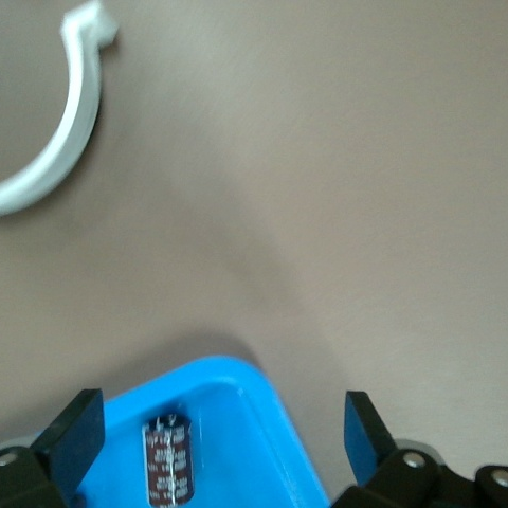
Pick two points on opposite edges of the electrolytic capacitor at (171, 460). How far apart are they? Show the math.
True size ≈ 2.7 cm
Edges: (145, 462), (191, 459)
Size in pixels = √((191 - 145)² + (462 - 459)²) = 46 px
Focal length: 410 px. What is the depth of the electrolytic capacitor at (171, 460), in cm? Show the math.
Distance = focal length · true size / size in pixels = 410 · 2.7 / 46 = 24.1 cm
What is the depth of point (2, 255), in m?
0.272
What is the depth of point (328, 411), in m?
0.256
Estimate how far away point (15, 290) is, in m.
0.272
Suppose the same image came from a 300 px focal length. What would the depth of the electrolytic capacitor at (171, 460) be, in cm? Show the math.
Distance = focal length · true size / size in pixels = 300 · 2.7 / 46 = 17.6 cm
